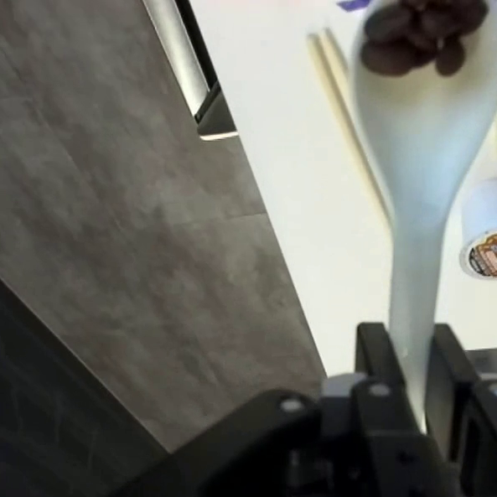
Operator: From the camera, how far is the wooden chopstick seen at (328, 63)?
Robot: 312 mm.
